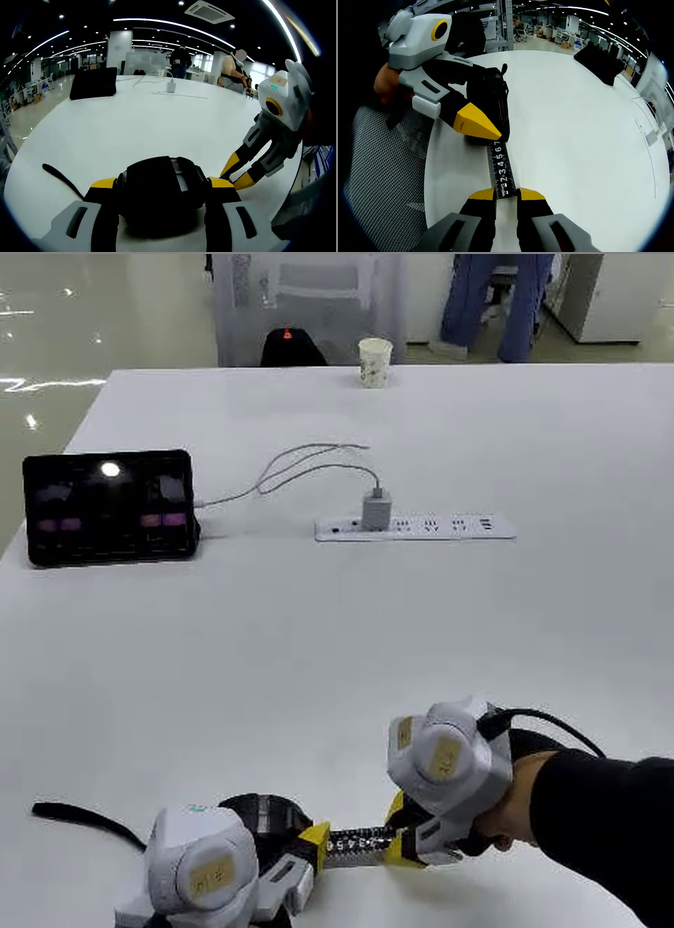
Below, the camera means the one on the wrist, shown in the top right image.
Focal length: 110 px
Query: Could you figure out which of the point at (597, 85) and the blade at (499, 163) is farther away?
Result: the point at (597, 85)
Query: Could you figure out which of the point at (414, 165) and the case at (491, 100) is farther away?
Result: the point at (414, 165)
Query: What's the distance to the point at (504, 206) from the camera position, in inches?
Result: 4.5 inches
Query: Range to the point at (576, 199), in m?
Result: 0.108 meters
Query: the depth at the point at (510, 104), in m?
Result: 0.199 meters
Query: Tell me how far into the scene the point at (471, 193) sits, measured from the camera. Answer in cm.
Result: 12.2 centimeters
